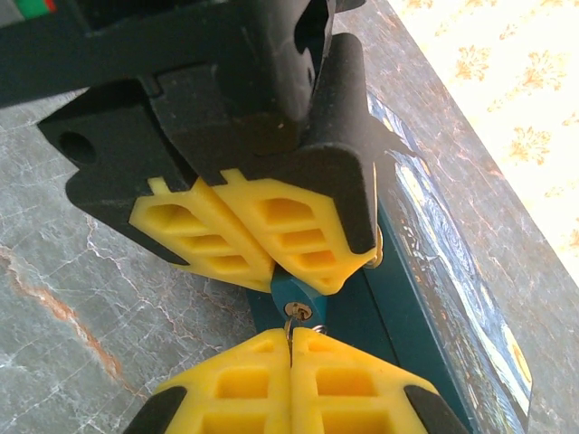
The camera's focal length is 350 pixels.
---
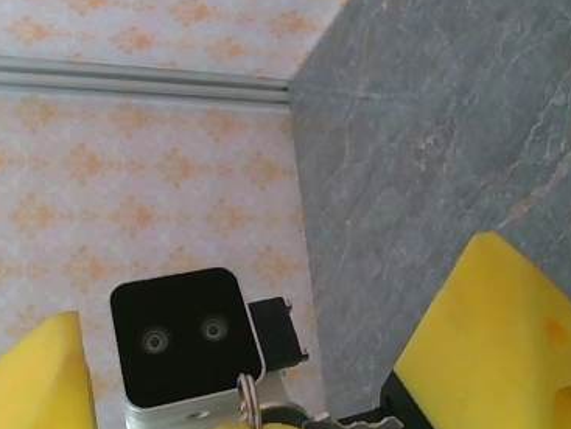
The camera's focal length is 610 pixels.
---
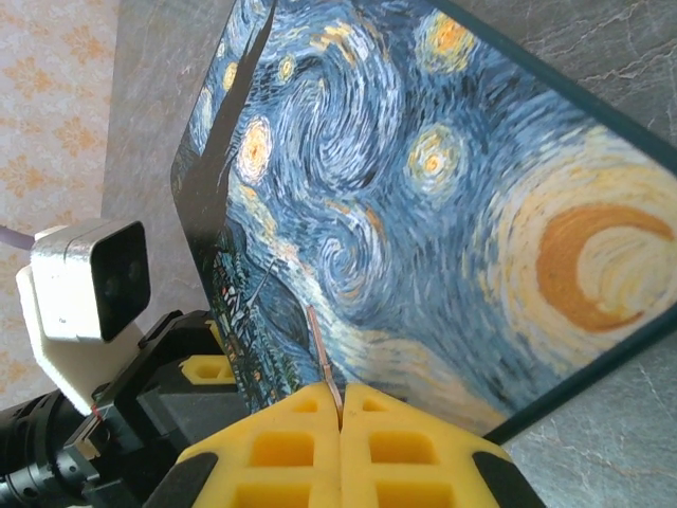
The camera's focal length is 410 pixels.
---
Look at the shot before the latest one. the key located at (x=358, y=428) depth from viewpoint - 16.2 cm
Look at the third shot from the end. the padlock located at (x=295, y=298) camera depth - 9.9 cm
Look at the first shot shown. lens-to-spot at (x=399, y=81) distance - 44.0 cm
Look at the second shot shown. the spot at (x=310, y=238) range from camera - 79.2 cm
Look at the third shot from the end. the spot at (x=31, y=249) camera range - 16.0 cm
